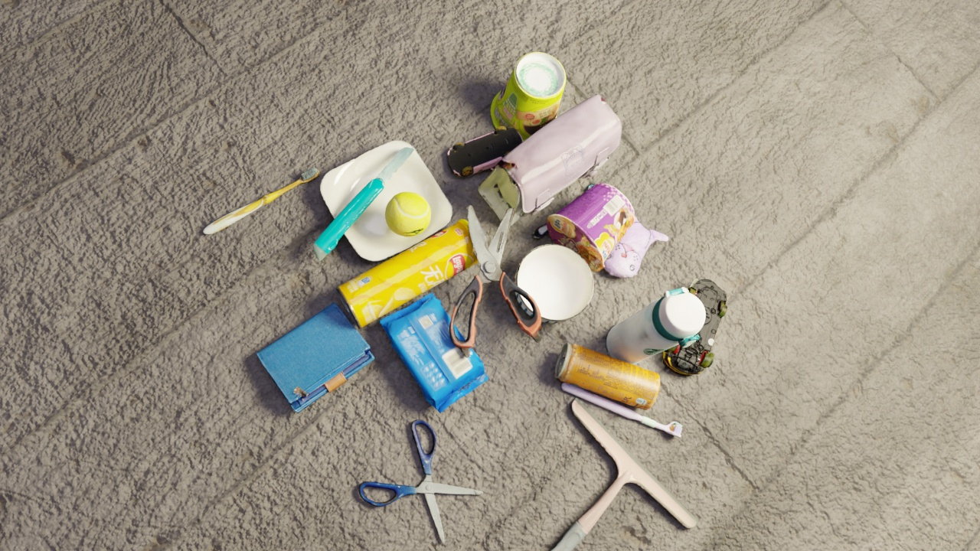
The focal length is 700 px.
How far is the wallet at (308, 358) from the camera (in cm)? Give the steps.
Edge pixels: (277, 385), (358, 331)
Physical size across the view: about 13.7 cm
Size in pixels = sqrt((358 - 277)^2 + (385 - 331)^2) = 97 px
Distance from the camera = focal length * physical size / size in pixels = 700 * 13.7 / 97 = 98.9 cm
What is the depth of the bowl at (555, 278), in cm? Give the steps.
Edge pixels: (533, 249), (581, 311)
Physical size across the view: about 11.8 cm
Size in pixels = sqrt((581 - 533)^2 + (311 - 249)^2) = 78 px
Distance from the camera = focal length * physical size / size in pixels = 700 * 11.8 / 78 = 105.9 cm
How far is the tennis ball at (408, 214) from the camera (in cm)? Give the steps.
Edge pixels: (385, 214), (431, 214)
Physical size across the view: about 6.6 cm
Size in pixels = 431 - 385 = 46 px
Distance from the camera = focal length * physical size / size in pixels = 700 * 6.6 / 46 = 100.4 cm
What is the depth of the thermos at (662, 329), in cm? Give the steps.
Edge pixels: (605, 343), (705, 309)
Physical size across the view: about 14.5 cm
Size in pixels = sqrt((705 - 605)^2 + (343 - 309)^2) = 106 px
Distance from the camera = focal length * physical size / size in pixels = 700 * 14.5 / 106 = 95.8 cm
